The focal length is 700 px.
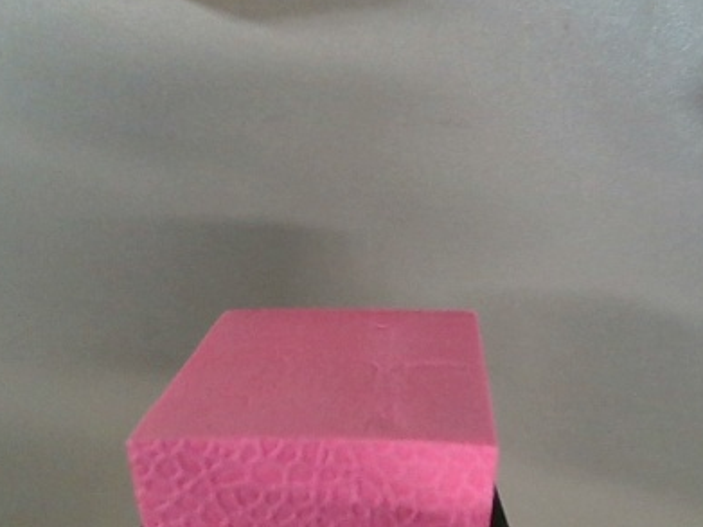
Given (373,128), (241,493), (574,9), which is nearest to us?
(241,493)

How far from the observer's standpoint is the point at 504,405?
28.2 cm

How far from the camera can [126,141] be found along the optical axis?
0.279 metres

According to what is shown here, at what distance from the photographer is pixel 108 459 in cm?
32.3

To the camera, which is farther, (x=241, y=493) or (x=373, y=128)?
(x=373, y=128)

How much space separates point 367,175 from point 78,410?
171mm

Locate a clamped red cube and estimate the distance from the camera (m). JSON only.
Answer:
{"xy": [320, 482], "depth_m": 0.122}

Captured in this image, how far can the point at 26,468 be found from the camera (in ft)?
1.093

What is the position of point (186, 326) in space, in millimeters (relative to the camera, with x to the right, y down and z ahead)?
(-69, 26, 297)

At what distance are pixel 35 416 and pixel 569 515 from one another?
0.789 feet

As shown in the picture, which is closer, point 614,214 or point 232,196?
point 614,214

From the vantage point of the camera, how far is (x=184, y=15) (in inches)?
10.27

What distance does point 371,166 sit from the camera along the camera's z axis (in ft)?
0.868

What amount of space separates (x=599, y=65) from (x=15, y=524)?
13.13 inches

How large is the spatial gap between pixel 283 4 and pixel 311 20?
1.2 centimetres

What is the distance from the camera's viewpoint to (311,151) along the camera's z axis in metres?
0.267

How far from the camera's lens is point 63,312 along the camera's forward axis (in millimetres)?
306

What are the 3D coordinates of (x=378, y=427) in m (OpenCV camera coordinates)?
(0.005, 0.029, 0.124)
